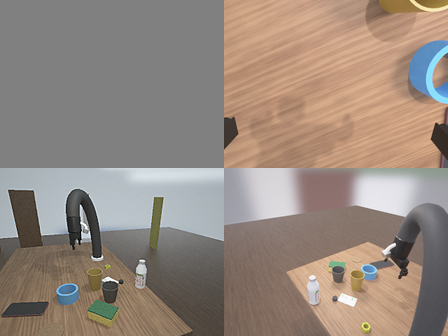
Does the spot at pixel x=407, y=16 fall at a range of less than 0.1 metres from the camera?
No
How much is the distance from the spot at pixel x=355, y=62 to the spot at pixel x=407, y=16 (m)? A rough figure will do.
0.11 metres
How much distance separates the camera from the spot at pixel x=294, y=18 (m)? A rough figure will do.
0.24 metres
Find the depth of the spot at pixel x=394, y=38. [m] A rough figure will do.
0.26 metres
